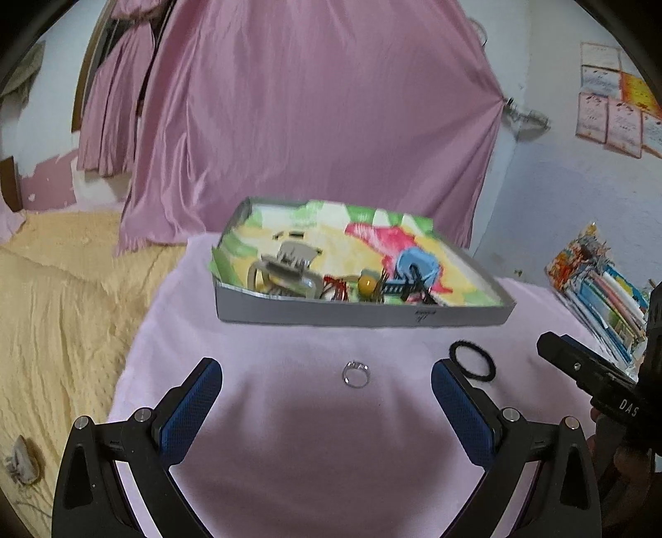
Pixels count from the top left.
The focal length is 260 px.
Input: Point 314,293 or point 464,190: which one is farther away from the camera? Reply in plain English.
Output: The farther one is point 464,190.
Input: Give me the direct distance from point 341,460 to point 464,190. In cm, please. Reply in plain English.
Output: About 128.8 centimeters.
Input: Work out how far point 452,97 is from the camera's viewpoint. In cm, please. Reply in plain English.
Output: Looks like 79.5 centimeters.
